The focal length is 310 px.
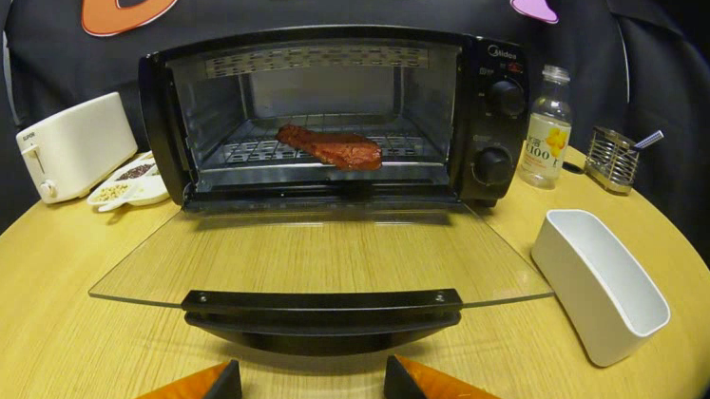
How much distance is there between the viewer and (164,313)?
169mm

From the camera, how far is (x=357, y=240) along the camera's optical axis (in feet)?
0.822

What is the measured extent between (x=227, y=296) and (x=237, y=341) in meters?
0.028

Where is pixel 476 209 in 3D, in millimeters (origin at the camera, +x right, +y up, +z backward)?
(126, -8, -297)

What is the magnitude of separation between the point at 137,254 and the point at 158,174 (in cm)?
18.3

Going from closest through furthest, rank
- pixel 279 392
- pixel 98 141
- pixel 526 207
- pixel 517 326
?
pixel 279 392 → pixel 517 326 → pixel 526 207 → pixel 98 141

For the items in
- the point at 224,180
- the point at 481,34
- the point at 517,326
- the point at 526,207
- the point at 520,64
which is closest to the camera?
the point at 517,326

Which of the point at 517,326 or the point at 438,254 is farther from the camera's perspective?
the point at 438,254

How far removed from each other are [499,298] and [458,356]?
64mm

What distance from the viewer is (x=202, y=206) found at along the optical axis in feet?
0.819

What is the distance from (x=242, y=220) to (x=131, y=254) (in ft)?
0.385

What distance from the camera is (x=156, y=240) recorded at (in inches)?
9.55

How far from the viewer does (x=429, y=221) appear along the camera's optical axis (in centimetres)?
27.6

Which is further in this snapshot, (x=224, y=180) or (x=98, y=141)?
(x=98, y=141)

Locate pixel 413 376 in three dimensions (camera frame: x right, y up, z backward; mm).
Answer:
(29, -88, -112)

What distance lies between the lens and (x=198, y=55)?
0.634 ft

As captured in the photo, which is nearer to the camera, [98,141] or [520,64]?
[520,64]

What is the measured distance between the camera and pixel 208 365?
0.137 m

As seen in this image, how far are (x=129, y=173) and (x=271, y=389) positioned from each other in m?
0.413

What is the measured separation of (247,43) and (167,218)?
21.6 centimetres

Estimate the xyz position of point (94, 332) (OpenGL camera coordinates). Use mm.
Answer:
(-190, -104, -140)

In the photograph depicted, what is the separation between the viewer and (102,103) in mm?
347

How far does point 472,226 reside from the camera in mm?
271
